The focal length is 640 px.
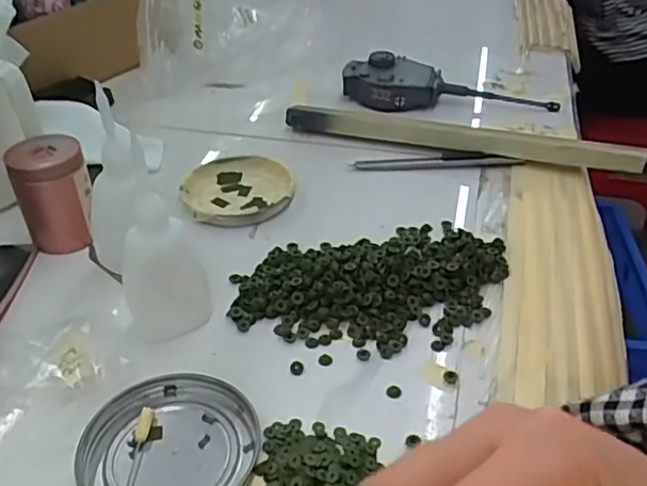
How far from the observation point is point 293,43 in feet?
2.211

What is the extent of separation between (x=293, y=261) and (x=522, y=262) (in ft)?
0.457

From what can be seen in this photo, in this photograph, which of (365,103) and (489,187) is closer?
(489,187)

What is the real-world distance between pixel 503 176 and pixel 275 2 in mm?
349

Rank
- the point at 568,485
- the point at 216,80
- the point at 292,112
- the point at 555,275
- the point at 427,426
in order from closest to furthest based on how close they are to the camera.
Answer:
the point at 568,485 < the point at 427,426 < the point at 555,275 < the point at 292,112 < the point at 216,80

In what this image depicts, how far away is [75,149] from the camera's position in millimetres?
394

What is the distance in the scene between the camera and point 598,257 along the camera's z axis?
0.402m

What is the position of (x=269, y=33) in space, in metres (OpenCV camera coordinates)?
(-0.056, -0.215, 0.659)

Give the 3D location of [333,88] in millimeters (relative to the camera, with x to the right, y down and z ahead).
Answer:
(10, -160, 667)

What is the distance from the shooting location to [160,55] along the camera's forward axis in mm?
602

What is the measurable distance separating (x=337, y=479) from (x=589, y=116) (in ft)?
3.671

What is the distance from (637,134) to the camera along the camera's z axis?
51.02 inches

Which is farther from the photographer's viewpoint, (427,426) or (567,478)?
(427,426)

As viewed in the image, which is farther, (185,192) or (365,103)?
(365,103)

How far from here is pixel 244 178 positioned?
0.486 meters

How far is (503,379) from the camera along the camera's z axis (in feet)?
1.059

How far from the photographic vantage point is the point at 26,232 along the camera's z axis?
0.416 m

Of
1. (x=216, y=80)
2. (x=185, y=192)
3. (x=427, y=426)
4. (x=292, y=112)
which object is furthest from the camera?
(x=216, y=80)

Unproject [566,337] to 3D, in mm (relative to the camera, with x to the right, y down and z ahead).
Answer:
(128, 50, 340)

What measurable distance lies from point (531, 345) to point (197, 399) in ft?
0.565

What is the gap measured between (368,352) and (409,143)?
22.2 centimetres

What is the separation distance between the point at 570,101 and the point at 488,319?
312mm

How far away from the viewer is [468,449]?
17.1 centimetres
